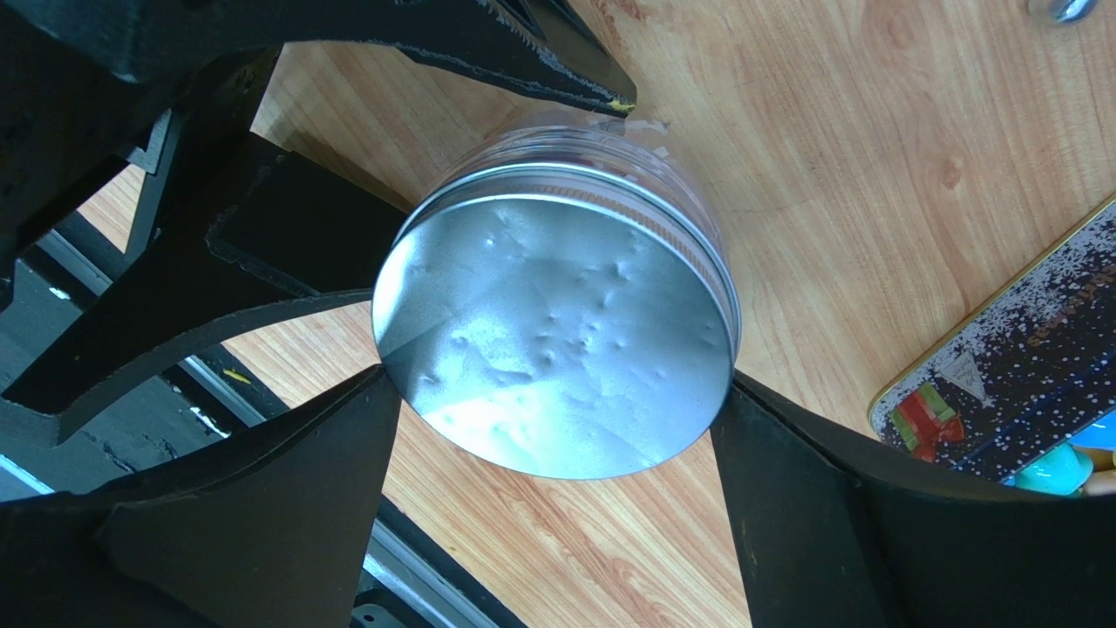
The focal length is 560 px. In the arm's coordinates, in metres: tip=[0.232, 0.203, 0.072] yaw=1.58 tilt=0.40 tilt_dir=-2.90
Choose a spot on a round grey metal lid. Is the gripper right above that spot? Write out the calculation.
Round grey metal lid: at (547, 321)
Going straight down, the gripper lands at: (548, 376)
Error right in the picture: about 0.002 m
Error up in the picture: about 0.029 m
Picture right, in the arm's axes = (cos(yaw), sin(yaw)) = (cos(1.58), sin(1.58)) = (-0.009, 1.000)
Picture up, in the arm's axes = (-sin(yaw), cos(yaw)) = (-1.000, -0.009)
Move = error right * picture right + error up * picture up = 0.002 * (-0.009, 1.000) + 0.029 * (-1.000, -0.009) = (-0.029, 0.002) m
New position = tip + move = (0.232, 0.203) + (-0.029, 0.002) = (0.203, 0.205) m
Distance to move = sqrt((-0.029)^2 + 0.002^2) = 0.029 m
Lined up (within 0.02 m)? 0.029 >= 0.02, so no
